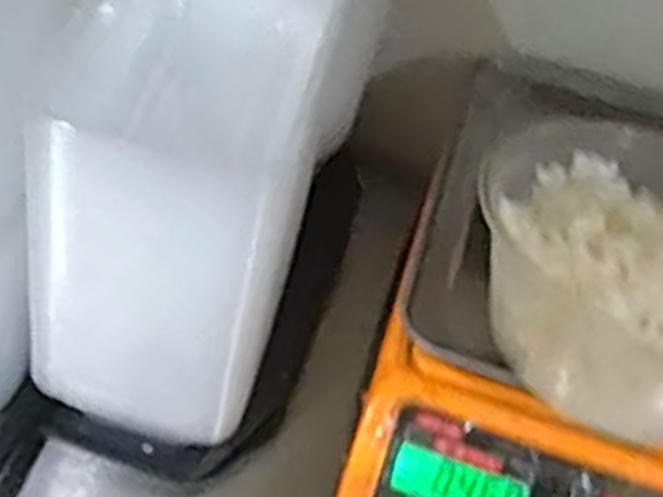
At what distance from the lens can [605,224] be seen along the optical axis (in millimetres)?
476

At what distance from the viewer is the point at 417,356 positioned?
1.807 feet

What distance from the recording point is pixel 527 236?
0.48m

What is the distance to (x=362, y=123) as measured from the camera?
69.2 centimetres

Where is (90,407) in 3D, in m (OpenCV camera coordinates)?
(-0.126, 0.082, 0.557)

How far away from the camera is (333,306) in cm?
72.0

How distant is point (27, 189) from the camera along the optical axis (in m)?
0.48

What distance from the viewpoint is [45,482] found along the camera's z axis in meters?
0.60

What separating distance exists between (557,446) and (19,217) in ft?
0.92

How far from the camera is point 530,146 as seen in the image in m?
0.53

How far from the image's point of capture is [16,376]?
22.43 inches

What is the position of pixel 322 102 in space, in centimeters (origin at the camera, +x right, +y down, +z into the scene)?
(-0.5, -8.1, 57.7)

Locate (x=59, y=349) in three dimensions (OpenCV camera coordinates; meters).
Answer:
(-0.140, 0.051, 0.544)
